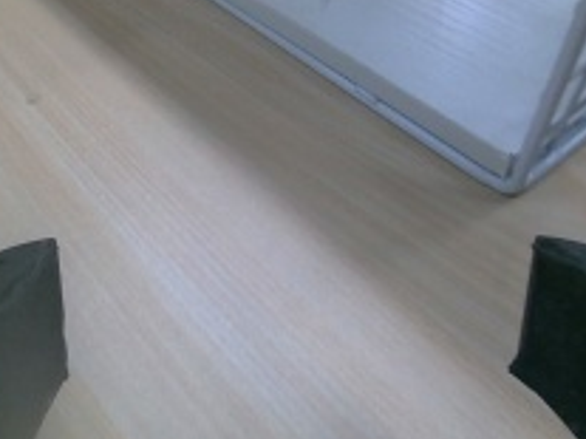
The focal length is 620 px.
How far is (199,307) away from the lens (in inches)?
6.60

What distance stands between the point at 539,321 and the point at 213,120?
0.142 m

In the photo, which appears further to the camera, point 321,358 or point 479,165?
point 479,165

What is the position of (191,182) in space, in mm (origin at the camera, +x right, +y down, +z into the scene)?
(-33, -12, 196)

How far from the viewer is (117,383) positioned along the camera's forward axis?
15.4 cm

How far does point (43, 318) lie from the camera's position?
88 mm

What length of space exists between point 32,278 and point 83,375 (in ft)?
0.264

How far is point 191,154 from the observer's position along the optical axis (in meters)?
0.204

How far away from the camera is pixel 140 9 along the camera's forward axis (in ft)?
0.847

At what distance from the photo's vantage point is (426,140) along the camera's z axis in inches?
7.92

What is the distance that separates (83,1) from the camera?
10.39 inches

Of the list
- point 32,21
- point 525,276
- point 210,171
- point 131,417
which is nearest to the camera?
point 131,417

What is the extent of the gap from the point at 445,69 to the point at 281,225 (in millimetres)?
76

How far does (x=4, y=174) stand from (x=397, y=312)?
0.444ft

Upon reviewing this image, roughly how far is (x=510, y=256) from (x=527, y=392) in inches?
1.58

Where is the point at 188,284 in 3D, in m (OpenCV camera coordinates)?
(-0.030, 0.018, 0.172)

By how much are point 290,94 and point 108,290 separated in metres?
0.096

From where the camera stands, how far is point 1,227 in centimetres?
18.5

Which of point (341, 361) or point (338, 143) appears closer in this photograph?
point (341, 361)

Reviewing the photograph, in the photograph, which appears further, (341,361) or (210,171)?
(210,171)

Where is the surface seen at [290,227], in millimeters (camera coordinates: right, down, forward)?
(-1, 3, 184)

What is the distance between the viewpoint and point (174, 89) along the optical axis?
225 millimetres

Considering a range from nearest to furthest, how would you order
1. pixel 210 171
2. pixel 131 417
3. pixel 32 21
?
1. pixel 131 417
2. pixel 210 171
3. pixel 32 21
